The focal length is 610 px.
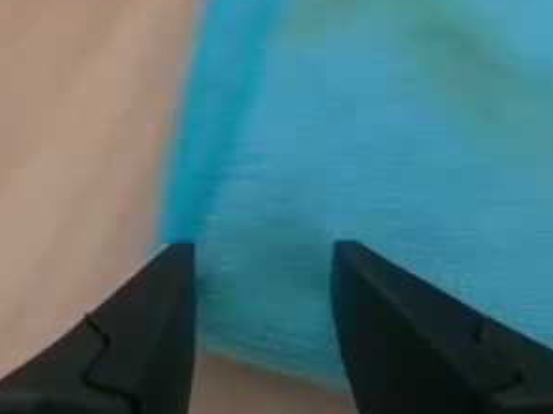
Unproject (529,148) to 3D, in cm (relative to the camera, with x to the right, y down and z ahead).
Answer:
(5.3, -1.2, 13.3)

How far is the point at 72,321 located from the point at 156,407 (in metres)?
0.060

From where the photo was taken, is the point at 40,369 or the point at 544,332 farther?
the point at 544,332

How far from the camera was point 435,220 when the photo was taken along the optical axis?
12.7 cm

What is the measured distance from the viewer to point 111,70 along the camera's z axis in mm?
138

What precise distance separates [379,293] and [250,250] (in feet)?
0.136

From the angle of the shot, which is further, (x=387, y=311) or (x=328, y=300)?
(x=328, y=300)

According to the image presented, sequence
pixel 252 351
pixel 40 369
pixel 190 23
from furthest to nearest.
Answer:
pixel 190 23 > pixel 252 351 > pixel 40 369

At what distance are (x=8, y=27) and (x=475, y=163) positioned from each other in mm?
112

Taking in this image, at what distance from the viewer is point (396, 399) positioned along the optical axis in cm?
8.3

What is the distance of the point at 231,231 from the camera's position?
0.405 ft

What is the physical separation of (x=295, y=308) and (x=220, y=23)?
0.218 feet

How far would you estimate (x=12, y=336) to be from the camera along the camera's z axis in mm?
119

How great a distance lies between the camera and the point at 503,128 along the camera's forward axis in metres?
0.134

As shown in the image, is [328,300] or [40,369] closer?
[40,369]

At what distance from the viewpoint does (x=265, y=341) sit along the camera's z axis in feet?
0.391

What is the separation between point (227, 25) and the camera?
0.451 ft

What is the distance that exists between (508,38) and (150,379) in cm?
11.3

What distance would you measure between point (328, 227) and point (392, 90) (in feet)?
0.112

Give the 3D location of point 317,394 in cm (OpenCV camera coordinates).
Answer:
(0.7, 3.6, 12.1)

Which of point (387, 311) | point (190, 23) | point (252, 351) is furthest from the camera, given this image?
point (190, 23)

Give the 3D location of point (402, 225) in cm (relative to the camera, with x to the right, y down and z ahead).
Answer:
(2.5, 0.4, 12.7)

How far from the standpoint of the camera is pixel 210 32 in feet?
0.451
